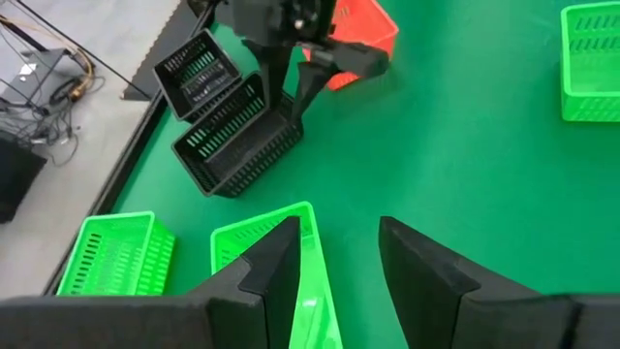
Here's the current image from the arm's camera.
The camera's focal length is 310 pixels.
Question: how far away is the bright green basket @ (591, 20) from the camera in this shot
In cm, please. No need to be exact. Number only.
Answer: 32

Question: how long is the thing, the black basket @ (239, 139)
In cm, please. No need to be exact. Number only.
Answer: 16

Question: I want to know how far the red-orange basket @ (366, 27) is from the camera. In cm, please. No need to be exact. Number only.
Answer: 46

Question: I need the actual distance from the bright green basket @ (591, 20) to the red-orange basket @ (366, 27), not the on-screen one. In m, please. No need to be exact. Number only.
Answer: 0.26

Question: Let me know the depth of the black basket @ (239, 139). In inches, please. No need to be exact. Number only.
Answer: 18

